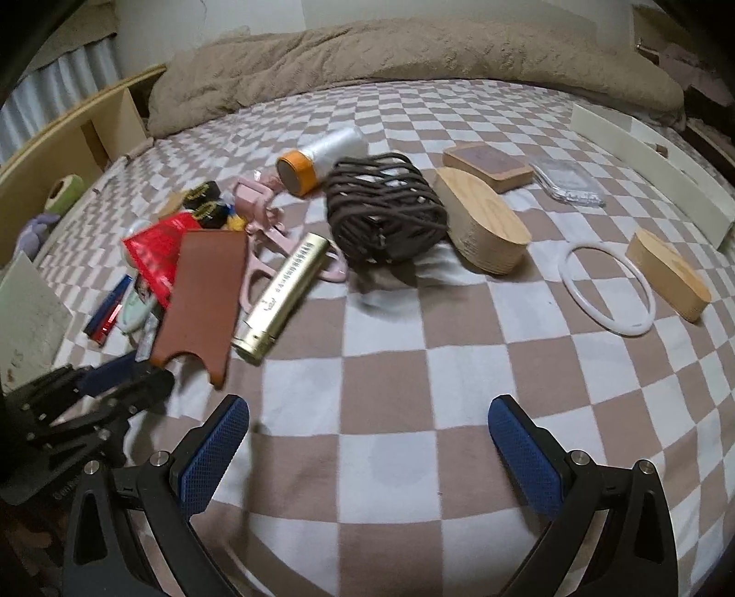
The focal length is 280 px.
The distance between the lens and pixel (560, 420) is 10 cm.
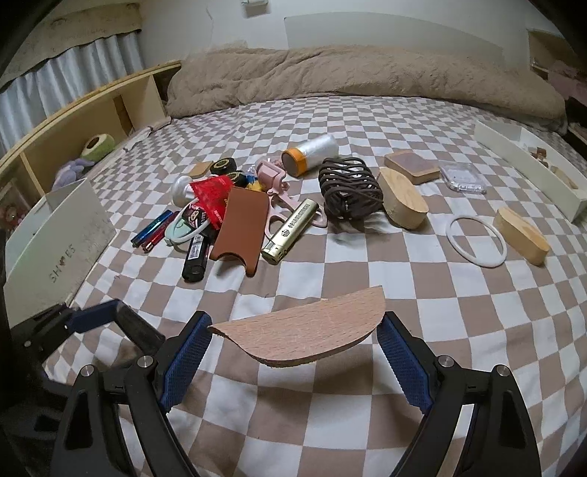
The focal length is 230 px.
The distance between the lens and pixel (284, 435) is 10 cm.
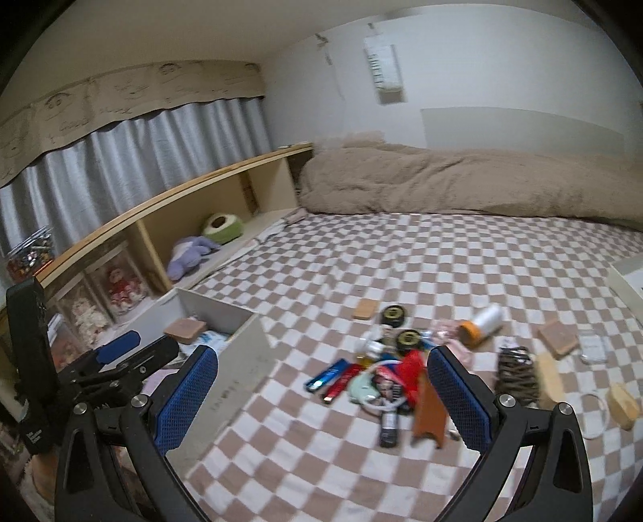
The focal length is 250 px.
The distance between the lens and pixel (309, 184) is 105 cm.
